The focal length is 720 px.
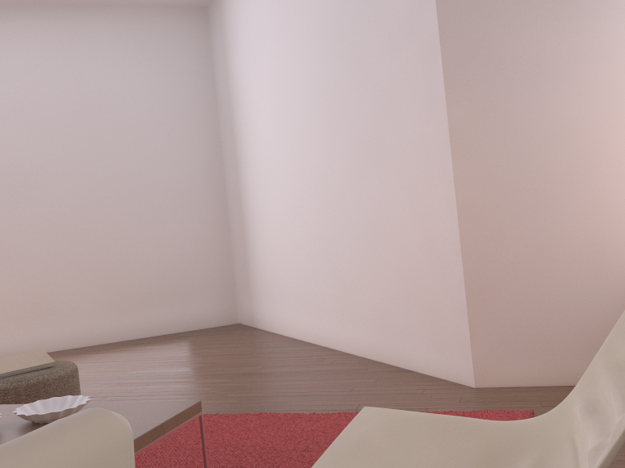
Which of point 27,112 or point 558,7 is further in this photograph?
point 27,112

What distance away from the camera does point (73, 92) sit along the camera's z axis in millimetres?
6787

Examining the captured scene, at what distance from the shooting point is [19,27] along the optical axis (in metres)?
6.62

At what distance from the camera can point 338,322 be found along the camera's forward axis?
5203 mm

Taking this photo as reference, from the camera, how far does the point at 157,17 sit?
7084 millimetres

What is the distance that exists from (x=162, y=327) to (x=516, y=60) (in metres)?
4.60

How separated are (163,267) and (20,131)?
1827mm

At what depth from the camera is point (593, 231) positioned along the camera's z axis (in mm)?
3561

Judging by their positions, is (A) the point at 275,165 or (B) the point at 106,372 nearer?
(B) the point at 106,372

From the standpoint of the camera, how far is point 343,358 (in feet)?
16.2

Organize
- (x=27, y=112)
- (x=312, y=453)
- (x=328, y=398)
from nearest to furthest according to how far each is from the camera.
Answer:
(x=312, y=453)
(x=328, y=398)
(x=27, y=112)

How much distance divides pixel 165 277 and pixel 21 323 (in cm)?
136

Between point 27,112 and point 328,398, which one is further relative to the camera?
point 27,112

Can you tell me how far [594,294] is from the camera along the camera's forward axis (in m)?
3.57

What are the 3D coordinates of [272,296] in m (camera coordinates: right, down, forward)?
(-0.36, 0.56, 6.39)

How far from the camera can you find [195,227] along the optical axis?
23.6 feet

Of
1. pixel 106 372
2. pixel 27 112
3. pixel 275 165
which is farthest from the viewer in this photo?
pixel 27 112

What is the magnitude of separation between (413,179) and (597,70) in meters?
1.14

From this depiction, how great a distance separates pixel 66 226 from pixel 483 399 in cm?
458

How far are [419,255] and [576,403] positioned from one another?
2266mm

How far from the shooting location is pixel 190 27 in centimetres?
720

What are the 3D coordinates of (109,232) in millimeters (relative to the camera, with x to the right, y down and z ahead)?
(-1950, -12, 6881)

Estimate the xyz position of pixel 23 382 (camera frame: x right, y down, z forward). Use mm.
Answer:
(-1433, 733, 3559)
